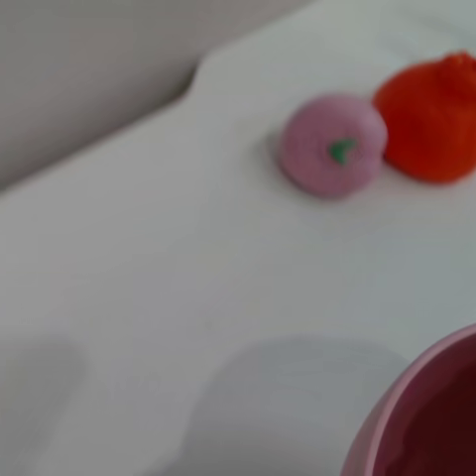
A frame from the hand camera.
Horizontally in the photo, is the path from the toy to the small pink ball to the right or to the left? Left
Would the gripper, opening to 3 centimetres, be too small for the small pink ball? Yes
